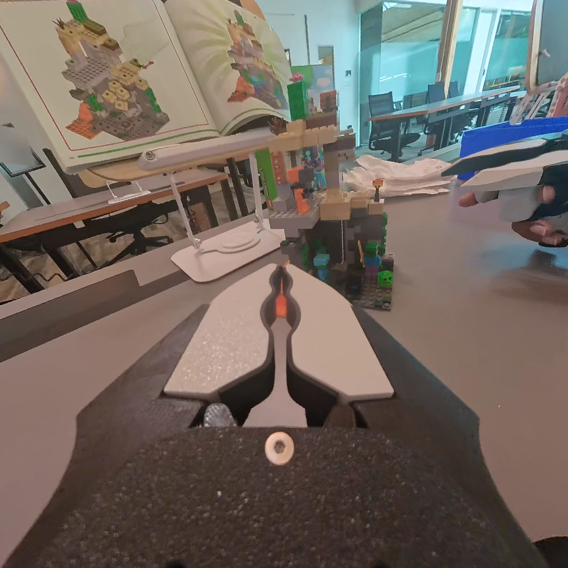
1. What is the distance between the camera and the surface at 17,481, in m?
0.169 m
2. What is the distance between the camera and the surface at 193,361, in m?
0.071 m
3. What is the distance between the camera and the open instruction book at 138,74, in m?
0.296 m
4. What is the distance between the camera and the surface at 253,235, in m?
0.462 m
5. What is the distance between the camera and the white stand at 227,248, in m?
0.431 m
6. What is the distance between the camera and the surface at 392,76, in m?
4.938 m
